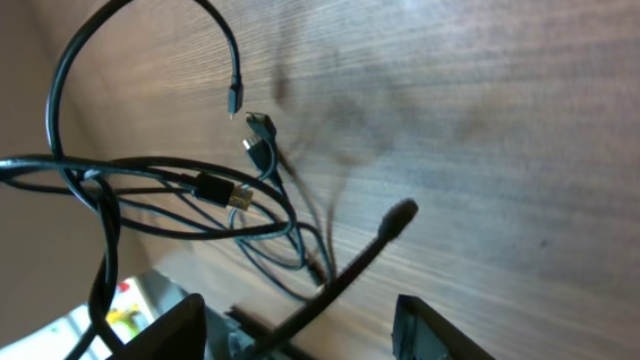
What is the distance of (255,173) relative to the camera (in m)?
0.364

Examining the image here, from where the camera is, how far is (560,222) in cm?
18.8

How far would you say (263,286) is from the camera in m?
0.475

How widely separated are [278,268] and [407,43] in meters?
0.300

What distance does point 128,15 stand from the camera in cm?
40.1

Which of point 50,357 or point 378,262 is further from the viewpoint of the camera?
point 50,357

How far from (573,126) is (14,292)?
92.8cm

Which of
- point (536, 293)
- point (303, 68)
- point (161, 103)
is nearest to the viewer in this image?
point (536, 293)

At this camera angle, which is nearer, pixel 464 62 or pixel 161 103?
pixel 464 62

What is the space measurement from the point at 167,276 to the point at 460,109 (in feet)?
2.632

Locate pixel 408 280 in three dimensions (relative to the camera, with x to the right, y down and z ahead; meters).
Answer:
(0.067, 0.076, 0.281)

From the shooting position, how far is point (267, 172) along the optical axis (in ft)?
1.055

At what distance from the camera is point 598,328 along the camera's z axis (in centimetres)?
19.9

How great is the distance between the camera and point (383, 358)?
1.166 feet

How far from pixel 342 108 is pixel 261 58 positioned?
83 mm

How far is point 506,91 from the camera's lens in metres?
0.177

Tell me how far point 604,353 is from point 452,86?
6.52 inches

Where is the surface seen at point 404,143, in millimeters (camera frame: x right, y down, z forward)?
(52, -23, 229)

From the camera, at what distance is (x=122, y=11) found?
407mm

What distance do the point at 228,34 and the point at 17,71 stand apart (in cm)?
63.4

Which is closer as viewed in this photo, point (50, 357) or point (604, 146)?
point (604, 146)

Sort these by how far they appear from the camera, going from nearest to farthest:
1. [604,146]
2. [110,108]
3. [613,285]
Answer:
[604,146] → [613,285] → [110,108]

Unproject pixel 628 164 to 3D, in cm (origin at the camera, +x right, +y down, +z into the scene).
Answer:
(12.9, -0.6, 15.8)
